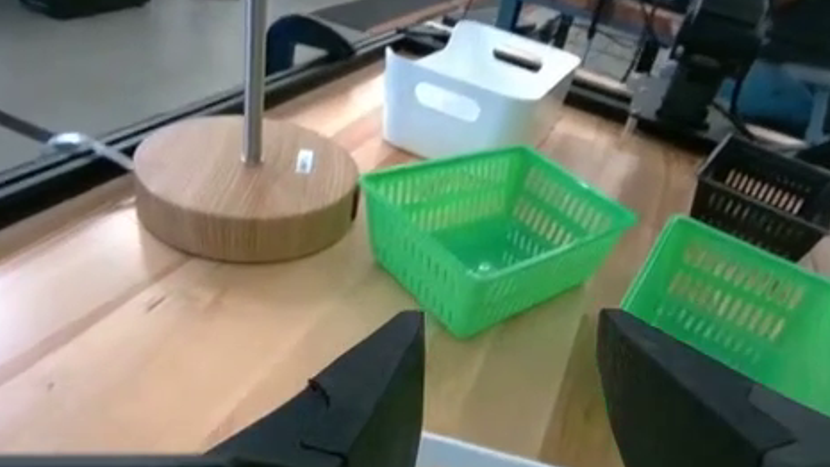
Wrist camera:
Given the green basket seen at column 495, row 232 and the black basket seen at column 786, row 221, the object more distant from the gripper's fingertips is the black basket.
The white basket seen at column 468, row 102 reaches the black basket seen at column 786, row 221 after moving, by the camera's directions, 25.3 cm to the right, 9.8 cm down and 1.6 cm back.
